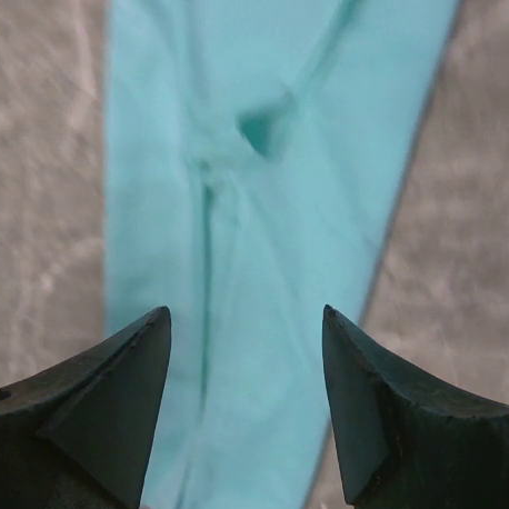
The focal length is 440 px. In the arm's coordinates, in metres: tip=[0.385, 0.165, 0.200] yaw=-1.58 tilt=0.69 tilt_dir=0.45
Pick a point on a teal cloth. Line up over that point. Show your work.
Teal cloth: pixel (262, 117)
Where the gripper would land: (344, 225)
Offset right in the image ≈ -0.064 m
Offset up in the image ≈ 0.076 m
Image right, in the arm's axes = (cos(yaw), sin(yaw)) = (cos(-1.58), sin(-1.58)) = (-0.009, -1.000)
Image up, in the arm's axes = (-sin(yaw), cos(yaw)) = (1.000, -0.009)
Move = offset right × image right + offset up × image up = -0.064 × (-0.009, -1.000) + 0.076 × (1.000, -0.009) = (0.077, 0.063) m
Goal = tip + move = (0.385, 0.165) + (0.077, 0.063) = (0.462, 0.228) m
Distance to move = √(0.077² + 0.063²) = 0.099 m
Lined up to begin with (within 0.02 m)? 0.099 ≥ 0.02, so no
